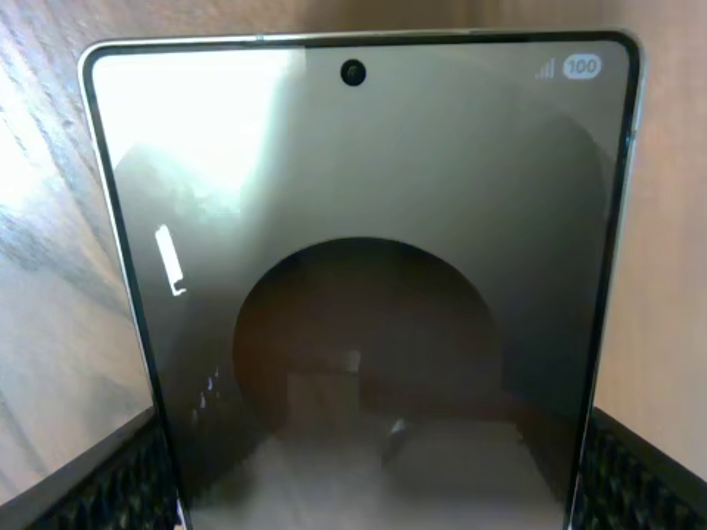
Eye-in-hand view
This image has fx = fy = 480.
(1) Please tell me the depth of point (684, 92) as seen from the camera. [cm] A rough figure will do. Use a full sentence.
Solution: Along the camera's viewing axis, point (684, 92) is 28 cm out.
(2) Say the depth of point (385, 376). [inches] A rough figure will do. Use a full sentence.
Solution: The depth of point (385, 376) is 3 in.
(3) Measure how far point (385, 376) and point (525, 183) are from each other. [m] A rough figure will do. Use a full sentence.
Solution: distance from point (385, 376) to point (525, 183) is roughly 0.04 m
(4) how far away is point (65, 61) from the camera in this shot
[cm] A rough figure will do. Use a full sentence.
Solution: The camera is separated from point (65, 61) by 17 cm.
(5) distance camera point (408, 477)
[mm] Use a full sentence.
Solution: Relative to the camera, point (408, 477) sits at a depth of 88 mm.
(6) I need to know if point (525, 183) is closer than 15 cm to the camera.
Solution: Yep
